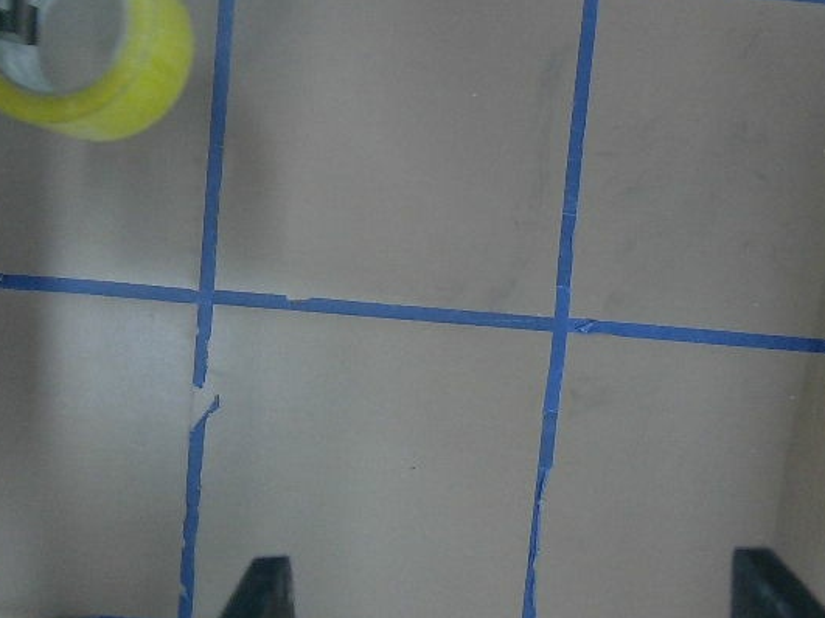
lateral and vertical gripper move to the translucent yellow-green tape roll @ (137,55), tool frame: 7.5 in left / 6.8 in up.
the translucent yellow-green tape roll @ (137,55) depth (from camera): 15.7 in.
